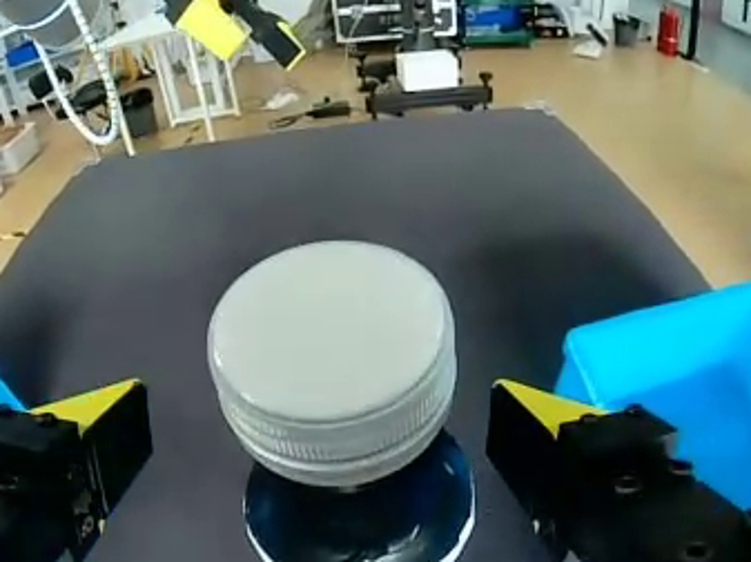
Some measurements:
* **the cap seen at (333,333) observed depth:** 7 centimetres
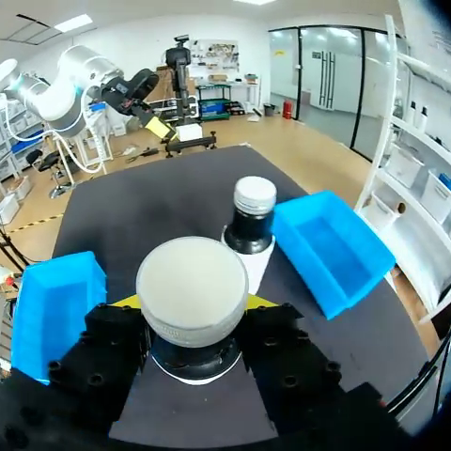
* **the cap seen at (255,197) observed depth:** 18 centimetres
